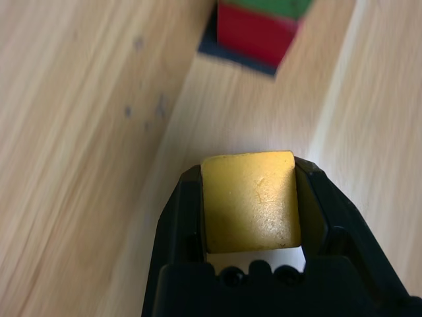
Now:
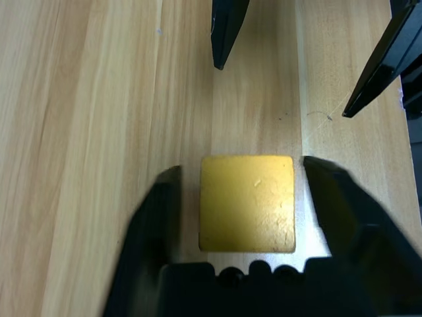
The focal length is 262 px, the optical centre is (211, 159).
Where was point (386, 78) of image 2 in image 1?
moved
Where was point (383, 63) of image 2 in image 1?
moved
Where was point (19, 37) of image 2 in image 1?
out of view
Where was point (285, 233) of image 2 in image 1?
moved
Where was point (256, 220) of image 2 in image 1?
moved
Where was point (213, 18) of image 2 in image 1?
moved
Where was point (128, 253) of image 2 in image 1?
on the gripper
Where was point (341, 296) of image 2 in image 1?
on the gripper
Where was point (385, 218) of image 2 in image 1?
on the gripper
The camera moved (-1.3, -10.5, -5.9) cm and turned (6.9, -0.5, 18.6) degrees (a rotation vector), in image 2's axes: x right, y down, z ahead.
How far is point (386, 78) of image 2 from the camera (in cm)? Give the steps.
Match in image 1: it moved, so can't triangulate
Depth by eye ≈ 12.3 cm
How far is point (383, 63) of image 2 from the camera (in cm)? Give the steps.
Match in image 1: it moved, so can't triangulate
Depth by eye ≈ 12.1 cm
